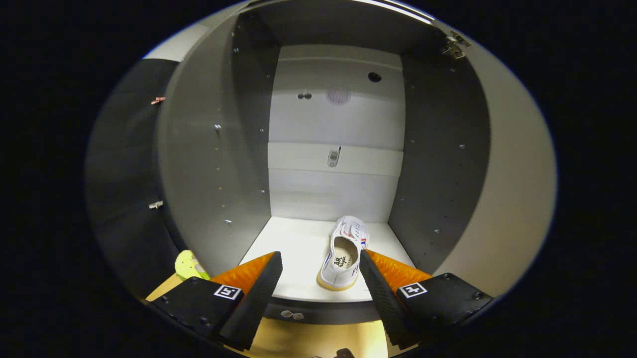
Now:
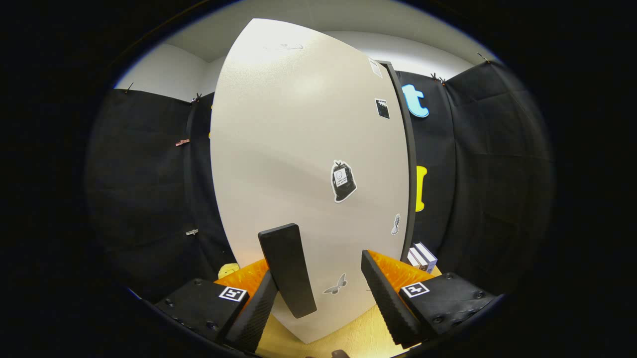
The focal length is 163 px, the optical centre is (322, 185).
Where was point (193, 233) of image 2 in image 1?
[156, 206]
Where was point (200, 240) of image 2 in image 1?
[164, 215]
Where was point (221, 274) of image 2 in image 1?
[175, 265]
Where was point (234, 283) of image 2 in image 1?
on the gripper
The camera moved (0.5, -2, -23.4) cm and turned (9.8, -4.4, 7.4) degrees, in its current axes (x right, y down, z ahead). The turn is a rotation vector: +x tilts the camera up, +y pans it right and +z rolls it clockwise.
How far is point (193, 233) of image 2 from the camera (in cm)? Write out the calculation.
In image 1: (156, 206)
Lens distortion: too large to triangulate
Estimated depth ~ 76.9 cm
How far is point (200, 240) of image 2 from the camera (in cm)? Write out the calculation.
In image 1: (164, 215)
Lens distortion: too large to triangulate
Estimated depth ~ 80.0 cm
